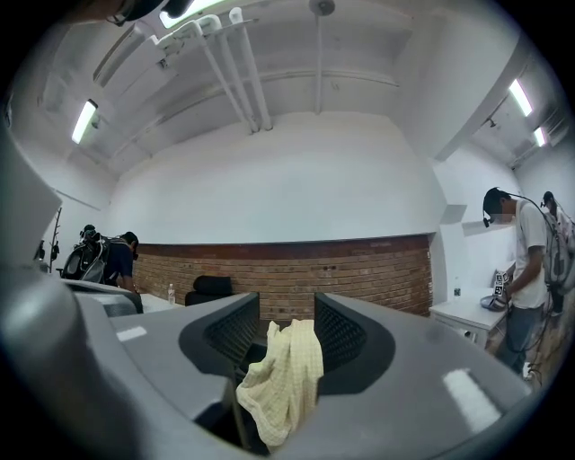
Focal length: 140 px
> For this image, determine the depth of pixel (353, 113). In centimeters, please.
135.3 cm, roughly.
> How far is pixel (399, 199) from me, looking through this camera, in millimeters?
Looks like 1040 mm.
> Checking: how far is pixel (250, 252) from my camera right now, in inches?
Somewhere near 47.9 in.
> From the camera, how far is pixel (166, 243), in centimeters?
Maybe 122.9 cm.
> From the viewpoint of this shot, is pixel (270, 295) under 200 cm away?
Yes
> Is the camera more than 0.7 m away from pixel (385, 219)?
Yes
